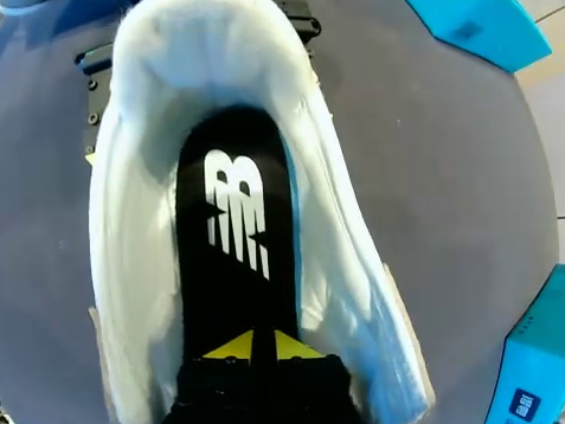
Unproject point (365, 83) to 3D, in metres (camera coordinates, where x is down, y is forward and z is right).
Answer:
(-0.109, 0.182, 0.070)

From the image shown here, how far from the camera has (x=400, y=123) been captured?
7.28 inches

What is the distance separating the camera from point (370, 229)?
16.8 cm

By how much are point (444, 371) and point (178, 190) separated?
282 mm

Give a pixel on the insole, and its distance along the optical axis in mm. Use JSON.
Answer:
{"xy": [230, 222], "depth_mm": 114}

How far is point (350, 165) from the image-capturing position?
170mm

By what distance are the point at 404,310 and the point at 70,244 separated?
0.25 meters

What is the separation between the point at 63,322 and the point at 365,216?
235 mm

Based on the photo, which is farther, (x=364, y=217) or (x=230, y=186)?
(x=364, y=217)

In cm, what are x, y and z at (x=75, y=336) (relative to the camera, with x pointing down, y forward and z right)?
(8.5, 11.5, -14.8)

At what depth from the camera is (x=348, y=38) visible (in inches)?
7.34

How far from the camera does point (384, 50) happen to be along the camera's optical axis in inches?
7.65

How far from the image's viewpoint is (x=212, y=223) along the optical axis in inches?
4.46

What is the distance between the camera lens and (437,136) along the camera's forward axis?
19.4 centimetres

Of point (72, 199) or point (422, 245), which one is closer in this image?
point (72, 199)

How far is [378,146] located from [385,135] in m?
0.01

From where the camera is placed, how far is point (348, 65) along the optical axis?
0.18 m
